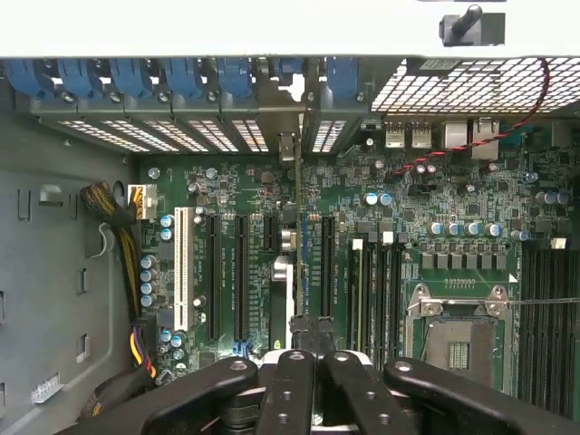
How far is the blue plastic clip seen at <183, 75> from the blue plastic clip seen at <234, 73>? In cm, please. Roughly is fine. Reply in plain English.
The distance of the blue plastic clip seen at <183, 75> from the blue plastic clip seen at <234, 73> is about 2cm.
